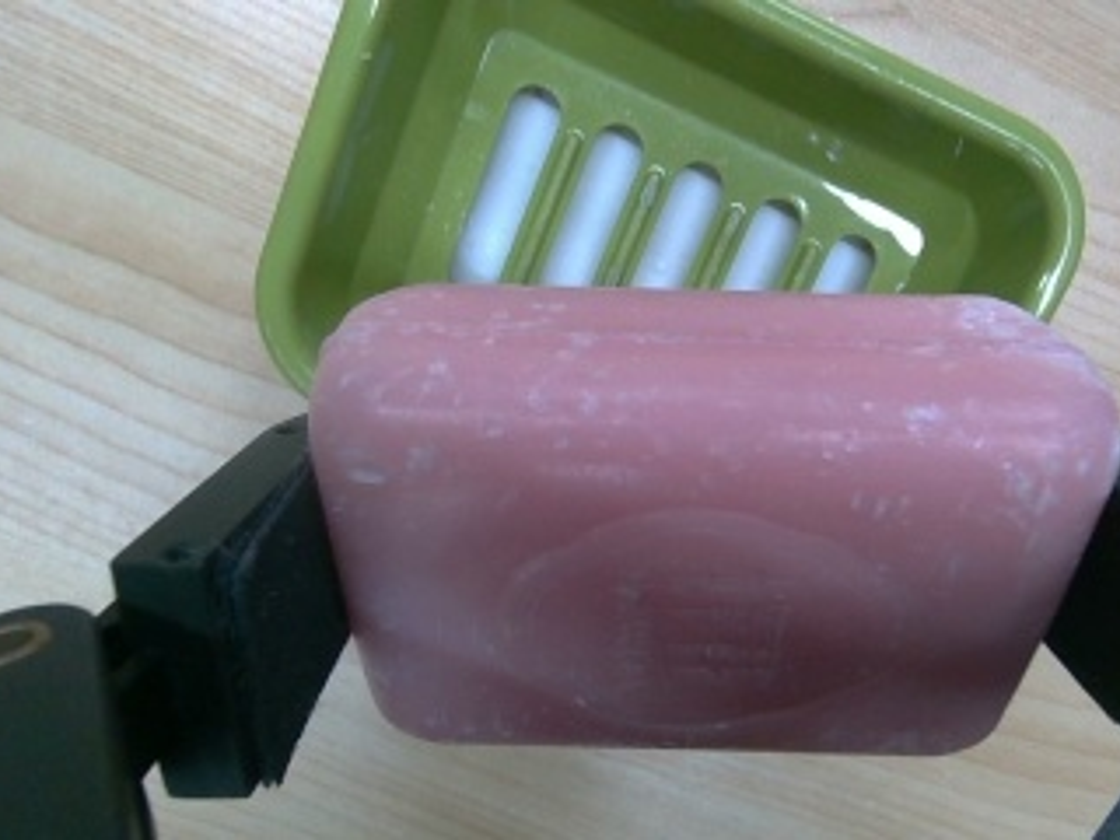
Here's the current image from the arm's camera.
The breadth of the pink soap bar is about 48 millimetres.
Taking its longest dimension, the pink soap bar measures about 71 millimetres.
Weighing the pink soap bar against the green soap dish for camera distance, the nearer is the pink soap bar.
